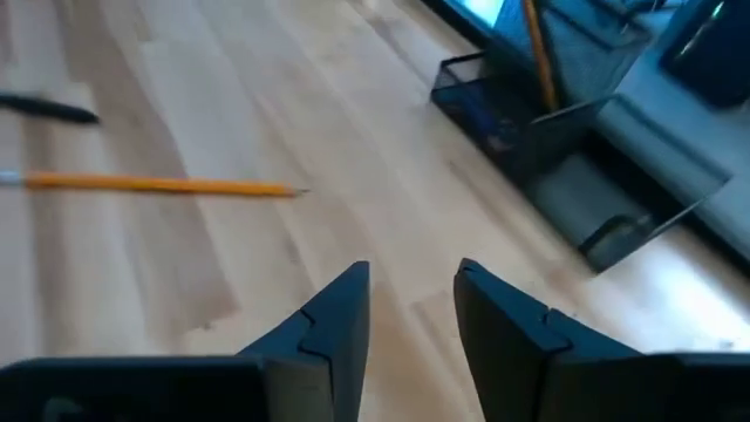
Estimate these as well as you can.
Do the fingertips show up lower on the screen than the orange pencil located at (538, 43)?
Yes.
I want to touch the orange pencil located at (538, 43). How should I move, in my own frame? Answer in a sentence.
Shift 0.112m right, 0.075m up and 0.232m forward.
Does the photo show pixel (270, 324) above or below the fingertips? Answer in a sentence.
In the photo, pixel (270, 324) is below the fingertips.
